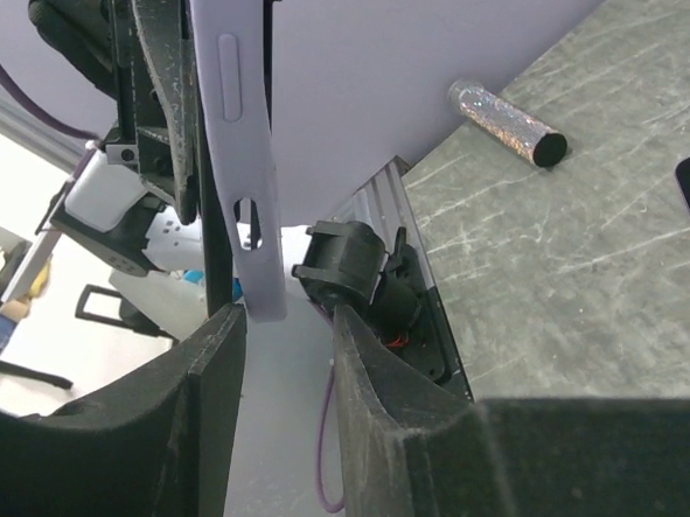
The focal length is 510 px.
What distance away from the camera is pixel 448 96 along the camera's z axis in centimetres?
69.1

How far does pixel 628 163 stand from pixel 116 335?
2.809m

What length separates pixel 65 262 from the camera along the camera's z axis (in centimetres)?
281.2

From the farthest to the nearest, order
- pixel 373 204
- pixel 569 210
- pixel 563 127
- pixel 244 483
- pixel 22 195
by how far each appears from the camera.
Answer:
pixel 22 195 → pixel 373 204 → pixel 244 483 → pixel 563 127 → pixel 569 210

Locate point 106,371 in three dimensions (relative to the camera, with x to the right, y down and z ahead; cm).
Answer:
(-127.7, 60.6, 262.0)

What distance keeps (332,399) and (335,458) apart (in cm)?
7.3

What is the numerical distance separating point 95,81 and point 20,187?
3060 mm

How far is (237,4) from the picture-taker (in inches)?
3.32

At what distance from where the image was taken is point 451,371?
1.633 feet

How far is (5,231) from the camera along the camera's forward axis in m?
2.763

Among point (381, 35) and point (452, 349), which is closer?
point (452, 349)

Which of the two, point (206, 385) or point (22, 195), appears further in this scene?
point (22, 195)

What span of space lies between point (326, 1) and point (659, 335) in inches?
20.23

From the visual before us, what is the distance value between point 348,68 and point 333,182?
0.182 metres

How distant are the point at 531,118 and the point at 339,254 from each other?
0.263 metres

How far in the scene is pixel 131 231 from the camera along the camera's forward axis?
544 millimetres

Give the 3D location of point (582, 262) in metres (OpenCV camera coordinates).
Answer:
(0.206, 0.003, 0.457)

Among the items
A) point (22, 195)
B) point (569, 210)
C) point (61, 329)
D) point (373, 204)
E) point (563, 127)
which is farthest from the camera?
point (22, 195)

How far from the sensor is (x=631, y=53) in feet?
1.783

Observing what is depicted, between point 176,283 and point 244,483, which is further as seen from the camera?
point 176,283

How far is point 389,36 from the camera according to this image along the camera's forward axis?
26.04 inches

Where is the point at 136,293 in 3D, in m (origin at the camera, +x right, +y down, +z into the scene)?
(-0.419, 0.070, 0.984)

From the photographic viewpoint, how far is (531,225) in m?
0.520
